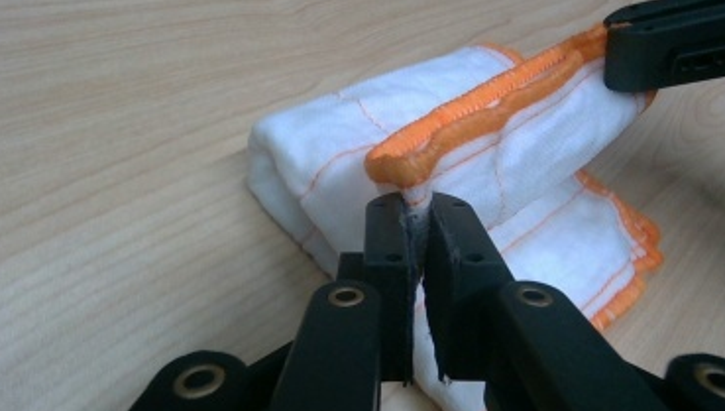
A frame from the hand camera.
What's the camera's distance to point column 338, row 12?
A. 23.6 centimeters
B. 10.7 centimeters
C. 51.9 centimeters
A.
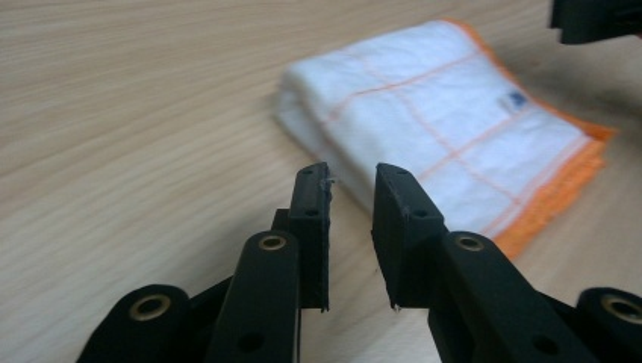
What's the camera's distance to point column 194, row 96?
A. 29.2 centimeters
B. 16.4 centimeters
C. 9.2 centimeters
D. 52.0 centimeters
B.
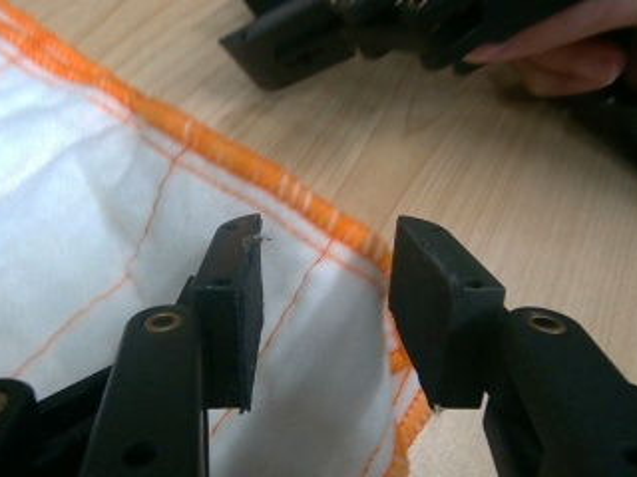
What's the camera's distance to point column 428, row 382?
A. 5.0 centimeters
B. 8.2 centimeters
B.
